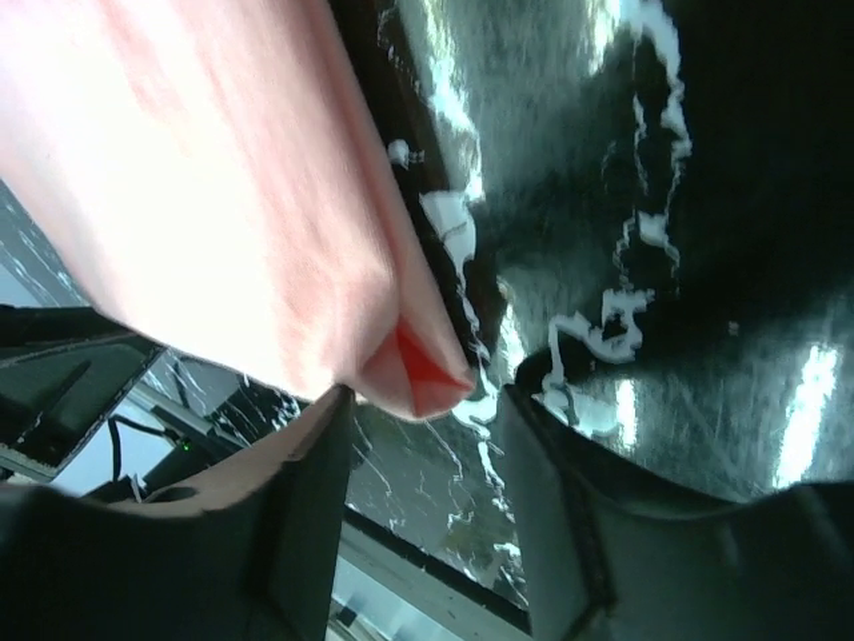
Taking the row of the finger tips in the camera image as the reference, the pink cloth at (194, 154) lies above it.
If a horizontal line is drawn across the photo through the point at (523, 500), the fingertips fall above it.
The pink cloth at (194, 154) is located 89mm from the end effector's fingertips.
